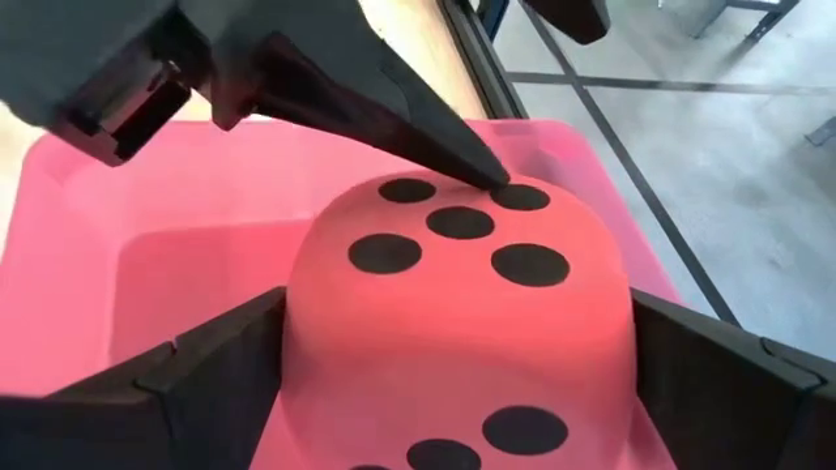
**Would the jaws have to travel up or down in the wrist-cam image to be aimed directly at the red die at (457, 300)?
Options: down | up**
up

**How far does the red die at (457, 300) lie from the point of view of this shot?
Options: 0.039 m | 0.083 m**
0.083 m

